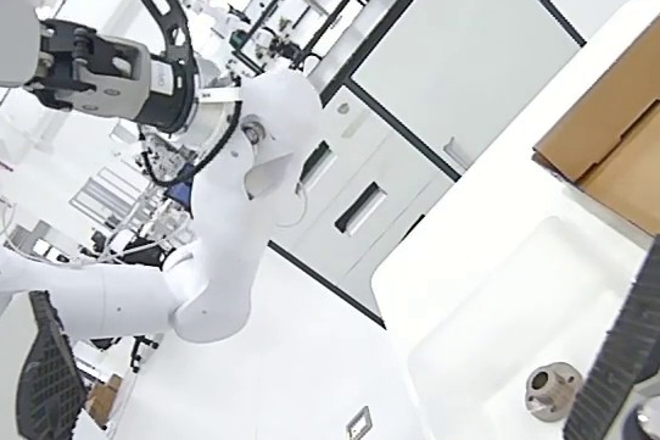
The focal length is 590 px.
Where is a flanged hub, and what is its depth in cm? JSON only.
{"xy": [553, 385], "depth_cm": 50.0}
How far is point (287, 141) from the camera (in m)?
0.538
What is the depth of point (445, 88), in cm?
112.7
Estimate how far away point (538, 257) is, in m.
0.549
